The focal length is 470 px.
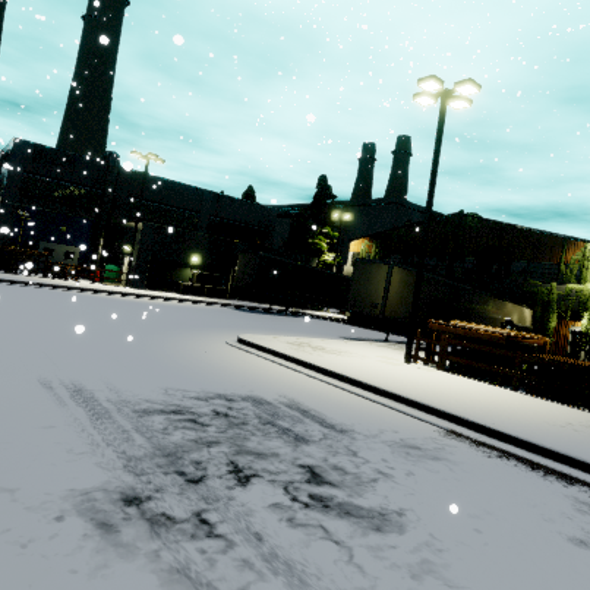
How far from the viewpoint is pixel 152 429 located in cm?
705

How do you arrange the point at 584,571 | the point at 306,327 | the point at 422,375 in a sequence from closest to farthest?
1. the point at 584,571
2. the point at 422,375
3. the point at 306,327

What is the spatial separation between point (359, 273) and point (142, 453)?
1912 cm

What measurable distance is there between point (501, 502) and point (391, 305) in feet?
55.8

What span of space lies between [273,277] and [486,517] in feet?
91.6

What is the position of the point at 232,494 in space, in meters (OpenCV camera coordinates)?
(-0.68, 2.19, 5.40)

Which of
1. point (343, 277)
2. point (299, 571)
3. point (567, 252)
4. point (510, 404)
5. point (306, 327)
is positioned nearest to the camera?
point (299, 571)

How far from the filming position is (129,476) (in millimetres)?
5465

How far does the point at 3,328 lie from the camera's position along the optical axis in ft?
43.4

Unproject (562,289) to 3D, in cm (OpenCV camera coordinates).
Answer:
(1779, -43, 3037)

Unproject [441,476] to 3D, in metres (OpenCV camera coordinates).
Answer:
(2.12, 2.59, 6.85)

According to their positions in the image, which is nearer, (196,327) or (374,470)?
(374,470)

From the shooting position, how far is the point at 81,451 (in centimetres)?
595

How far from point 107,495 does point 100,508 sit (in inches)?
10.6

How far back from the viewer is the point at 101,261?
4004cm

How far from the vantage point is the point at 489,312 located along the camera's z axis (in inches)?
1119

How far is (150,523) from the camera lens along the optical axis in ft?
15.0

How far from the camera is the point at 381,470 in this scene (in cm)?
676

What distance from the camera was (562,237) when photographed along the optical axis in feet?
101

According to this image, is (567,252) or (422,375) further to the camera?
(567,252)

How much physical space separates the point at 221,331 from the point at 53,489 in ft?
48.8

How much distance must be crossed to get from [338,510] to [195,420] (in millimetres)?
3190

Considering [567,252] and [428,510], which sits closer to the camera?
[428,510]
